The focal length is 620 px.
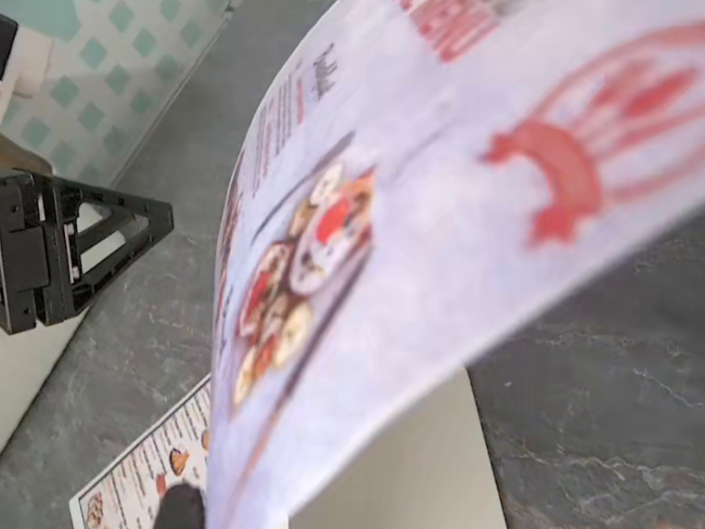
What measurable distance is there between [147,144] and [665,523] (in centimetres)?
58.6

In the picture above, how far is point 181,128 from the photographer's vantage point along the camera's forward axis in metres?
0.71

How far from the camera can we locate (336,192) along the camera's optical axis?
89mm

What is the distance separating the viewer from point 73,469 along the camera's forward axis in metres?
0.56

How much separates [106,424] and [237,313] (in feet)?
1.77

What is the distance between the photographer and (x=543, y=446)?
0.43 m

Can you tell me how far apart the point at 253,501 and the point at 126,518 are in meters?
0.51

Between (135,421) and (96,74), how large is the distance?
1.379 feet

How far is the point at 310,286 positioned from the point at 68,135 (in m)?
0.76

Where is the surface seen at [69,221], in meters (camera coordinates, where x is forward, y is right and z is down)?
(0.279, -0.136, -0.019)

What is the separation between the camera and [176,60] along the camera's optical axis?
0.82 metres

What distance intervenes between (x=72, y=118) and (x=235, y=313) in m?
0.74

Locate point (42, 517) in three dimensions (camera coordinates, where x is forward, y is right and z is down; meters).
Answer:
(0.552, -0.285, 0.217)

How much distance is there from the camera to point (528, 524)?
16.57 inches

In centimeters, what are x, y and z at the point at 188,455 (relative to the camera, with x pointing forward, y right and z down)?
(52.1, -13.9, 14.6)

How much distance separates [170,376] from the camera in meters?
0.56

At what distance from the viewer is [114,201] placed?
0.30 metres

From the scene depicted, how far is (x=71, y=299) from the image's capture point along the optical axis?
0.28 m
